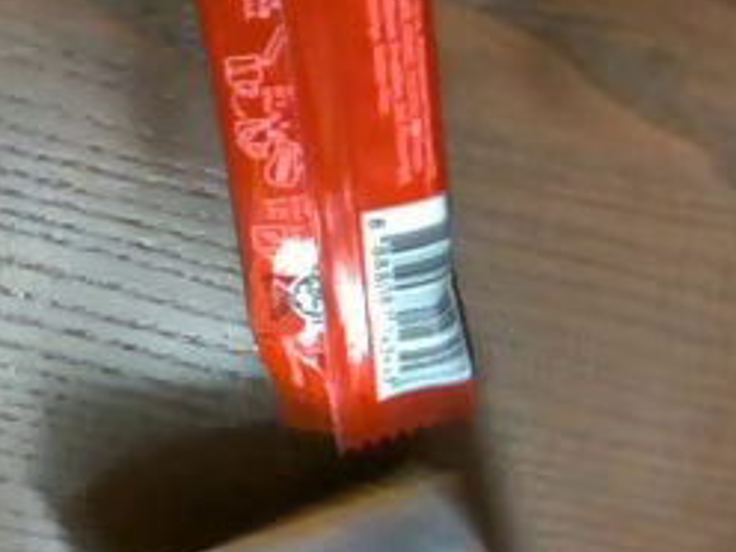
Range to the surface at column 692, row 78 (cm)? Use a full sentence. The surface at column 692, row 78 lies at roughly 14.6 centimetres from the camera.
What distance separates the surface at column 230, row 336 from the camera (cm)? Use a full sentence. The surface at column 230, row 336 is at a depth of 15.2 centimetres.
Less than 30 centimetres between the lens and the surface at column 262, row 241? yes
what is distance of the surface at column 547, row 161 to the camera
(Unit: cm) Use a full sentence. The camera sees the surface at column 547, row 161 at a depth of 14.7 centimetres.
How far is the surface at column 387, row 215 from me, looking through this camera (cm)? Use a full sentence. The range from the camera to the surface at column 387, row 215 is 13.6 centimetres.
Camera distance of the surface at column 600, row 54 (cm)? Use a full sentence. The image puts the surface at column 600, row 54 at a depth of 14.2 centimetres.
What depth does the camera see the surface at column 43, row 102 at (cm)? Use a full sentence. The camera sees the surface at column 43, row 102 at a depth of 13.4 centimetres.
what is distance between the surface at column 387, row 215 and the surface at column 262, row 241
(Unit: cm) Use a full sentence. The surface at column 387, row 215 and the surface at column 262, row 241 are 1.8 centimetres apart.
